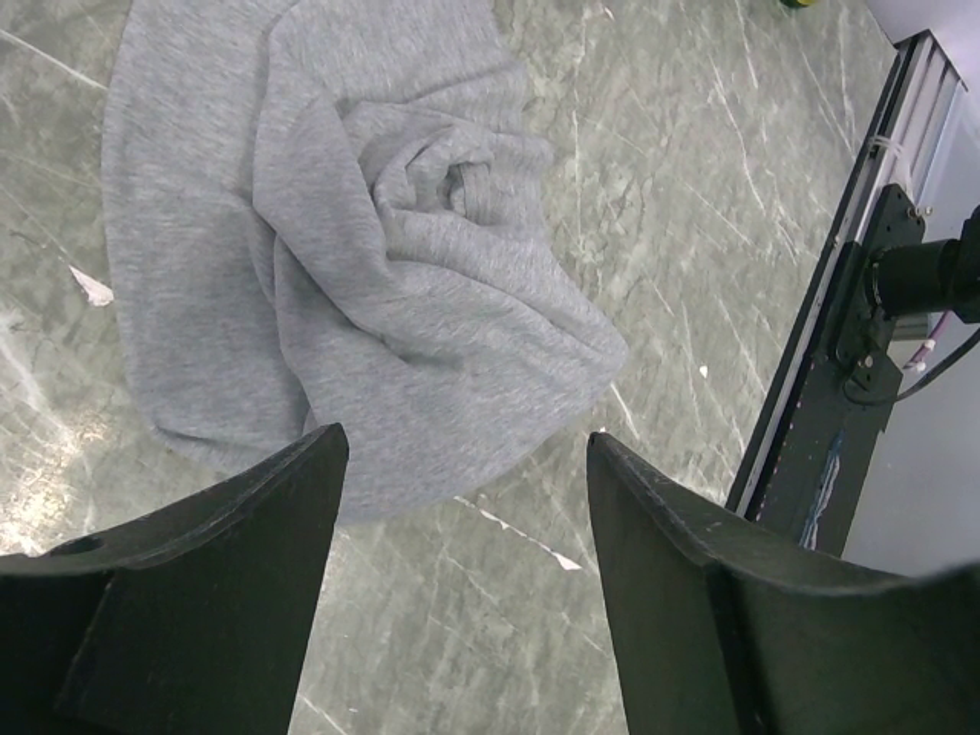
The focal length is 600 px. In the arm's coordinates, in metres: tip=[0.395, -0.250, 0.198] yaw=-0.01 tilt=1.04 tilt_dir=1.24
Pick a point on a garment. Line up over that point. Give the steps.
Garment: at (331, 256)
Where the gripper would land: (312, 428)
Offset right in the image ≈ -0.009 m (measured in the arm's xy plane; from this camera angle, the point appears right of the landing spot)
Offset up in the image ≈ 0.074 m
Image right, in the arm's axes = (cos(yaw), sin(yaw)) = (cos(-0.01), sin(-0.01)) = (1.000, -0.010)
Image up, in the arm's axes = (-sin(yaw), cos(yaw)) = (0.010, 1.000)
Move = offset right × image right + offset up × image up = -0.009 × (1.000, -0.010) + 0.074 × (0.010, 1.000) = (-0.008, 0.074) m
New position = tip + move = (0.395, -0.250) + (-0.008, 0.074) = (0.387, -0.176) m
Distance to move = √((-0.008)² + 0.074²) = 0.074 m
Lined up before moving (within 0.02 m)? 0.074 ≥ 0.02, so no
